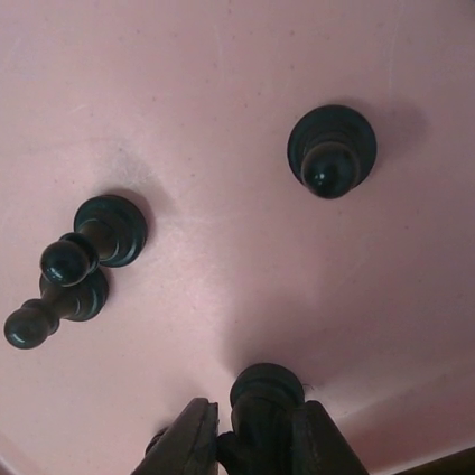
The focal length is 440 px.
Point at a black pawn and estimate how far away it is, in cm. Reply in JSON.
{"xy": [33, 324], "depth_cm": 8.4}
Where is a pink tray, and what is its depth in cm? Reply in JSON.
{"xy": [436, 301], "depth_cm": 8.9}
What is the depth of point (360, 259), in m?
0.089
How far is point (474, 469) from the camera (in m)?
0.105
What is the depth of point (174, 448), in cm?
6.6
